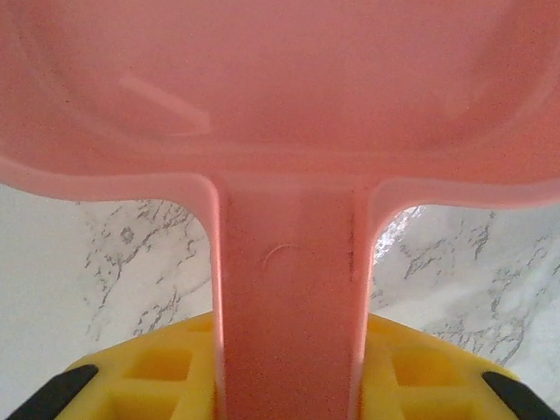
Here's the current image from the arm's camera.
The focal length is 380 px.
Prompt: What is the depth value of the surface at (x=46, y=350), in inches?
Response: 5.4

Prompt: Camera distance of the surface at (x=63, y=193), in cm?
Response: 6.1

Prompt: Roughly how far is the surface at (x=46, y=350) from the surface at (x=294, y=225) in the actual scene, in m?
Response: 0.127

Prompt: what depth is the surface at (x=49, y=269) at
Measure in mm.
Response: 124

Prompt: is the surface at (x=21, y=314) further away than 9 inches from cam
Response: no

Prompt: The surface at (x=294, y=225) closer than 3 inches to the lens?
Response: yes

